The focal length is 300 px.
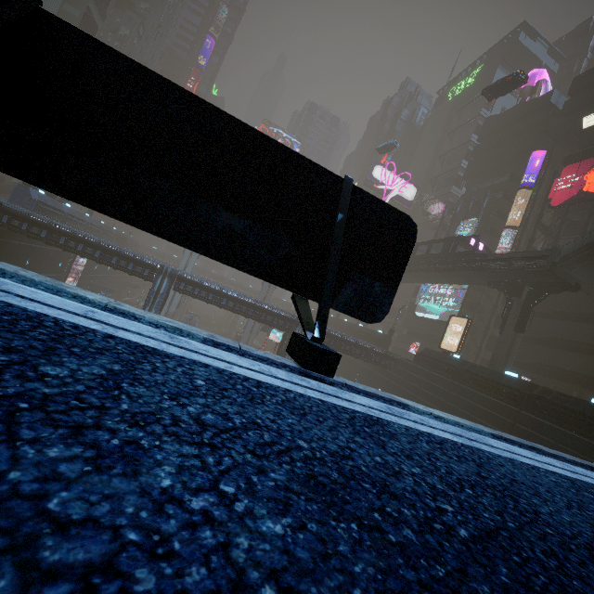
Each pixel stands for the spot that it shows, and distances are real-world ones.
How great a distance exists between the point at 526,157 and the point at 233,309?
48.1 m

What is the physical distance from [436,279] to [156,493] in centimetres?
4282

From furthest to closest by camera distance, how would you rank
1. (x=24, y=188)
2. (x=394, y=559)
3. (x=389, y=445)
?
(x=24, y=188) > (x=389, y=445) > (x=394, y=559)

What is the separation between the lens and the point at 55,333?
1.55m

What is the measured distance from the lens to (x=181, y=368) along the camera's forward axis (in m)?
1.78

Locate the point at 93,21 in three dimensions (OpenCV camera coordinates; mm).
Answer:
(-34661, -46820, 50531)

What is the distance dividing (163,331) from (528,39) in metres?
93.0

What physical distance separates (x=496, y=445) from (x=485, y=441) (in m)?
0.14

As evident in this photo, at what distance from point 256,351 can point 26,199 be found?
35.9 metres

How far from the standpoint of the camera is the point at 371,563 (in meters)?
0.82

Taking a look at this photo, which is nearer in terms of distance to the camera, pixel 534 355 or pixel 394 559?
pixel 394 559

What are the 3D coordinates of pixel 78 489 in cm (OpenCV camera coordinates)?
(-51, 45, 69)

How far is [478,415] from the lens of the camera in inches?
919

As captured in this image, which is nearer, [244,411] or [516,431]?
[244,411]

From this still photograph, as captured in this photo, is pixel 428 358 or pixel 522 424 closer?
pixel 522 424

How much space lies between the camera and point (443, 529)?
1145 millimetres

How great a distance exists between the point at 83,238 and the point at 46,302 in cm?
2795

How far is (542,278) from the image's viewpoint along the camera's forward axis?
2611 cm

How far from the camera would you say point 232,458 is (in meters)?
1.06

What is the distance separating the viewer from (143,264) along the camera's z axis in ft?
84.9

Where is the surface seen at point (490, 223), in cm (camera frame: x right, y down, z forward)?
(2912, -1110, 4469)

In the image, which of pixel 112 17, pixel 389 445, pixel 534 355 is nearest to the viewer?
pixel 389 445

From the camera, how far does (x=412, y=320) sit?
167ft
